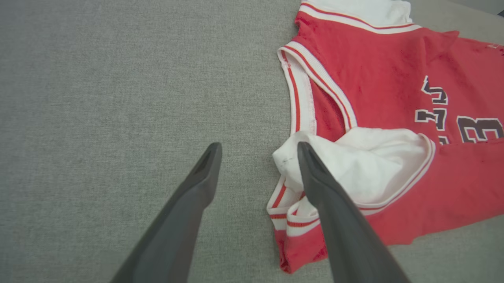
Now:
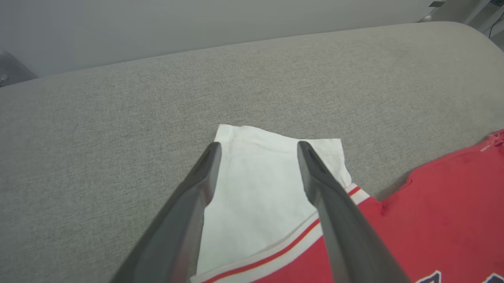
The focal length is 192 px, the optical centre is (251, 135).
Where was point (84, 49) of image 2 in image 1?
out of view
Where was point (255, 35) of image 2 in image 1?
out of view
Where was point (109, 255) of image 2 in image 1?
[227, 36]
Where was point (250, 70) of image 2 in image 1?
out of view
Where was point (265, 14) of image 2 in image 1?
out of view
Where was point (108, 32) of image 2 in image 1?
out of view
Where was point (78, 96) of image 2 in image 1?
out of view
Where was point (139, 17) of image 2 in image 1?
out of view
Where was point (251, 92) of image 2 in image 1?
out of view
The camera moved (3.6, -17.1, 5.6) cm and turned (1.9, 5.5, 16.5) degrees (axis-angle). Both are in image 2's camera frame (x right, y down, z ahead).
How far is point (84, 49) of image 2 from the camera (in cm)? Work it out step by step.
Same point in image 1: out of view, so can't triangulate
Estimated depth ≈ 39.6 cm
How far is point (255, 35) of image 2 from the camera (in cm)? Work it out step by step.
Same point in image 1: out of view, so can't triangulate
Estimated depth ≈ 49.0 cm
